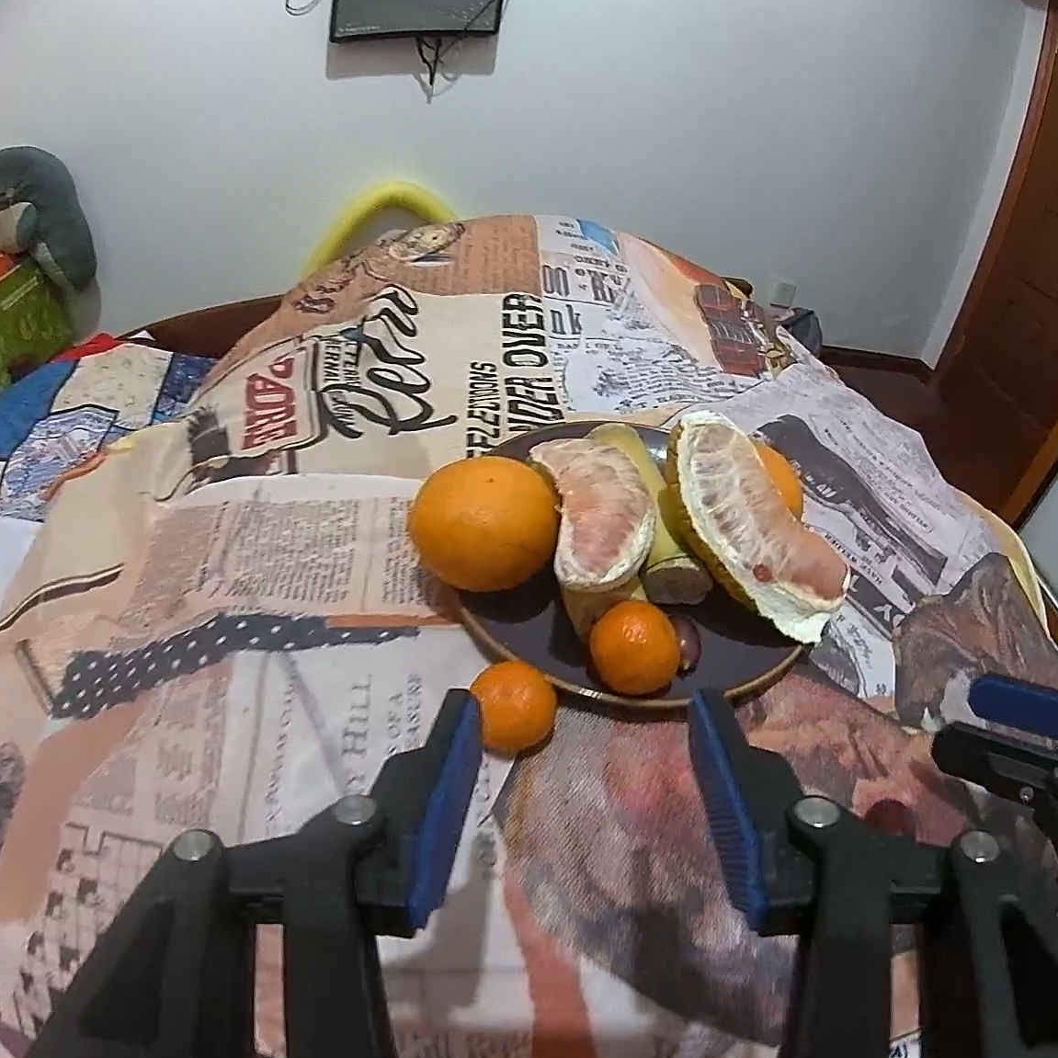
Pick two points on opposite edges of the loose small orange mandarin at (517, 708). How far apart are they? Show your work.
Actual size ≈ 3.4 cm
Opposite edges: (506, 661), (528, 751)
Size in pixels = √((528 − 506)² + (751 − 661)²) = 93 px
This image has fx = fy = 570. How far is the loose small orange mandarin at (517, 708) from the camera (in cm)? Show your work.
Depth = focal length × actual size / size in pixels = 570 × 3.4 / 93 = 20.8 cm
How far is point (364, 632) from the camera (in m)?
0.227
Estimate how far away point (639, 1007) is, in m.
0.138
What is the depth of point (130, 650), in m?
0.207
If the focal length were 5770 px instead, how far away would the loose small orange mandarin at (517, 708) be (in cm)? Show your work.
Depth = focal length × actual size / size in pixels = 5770 × 3.4 / 93 = 210.9 cm
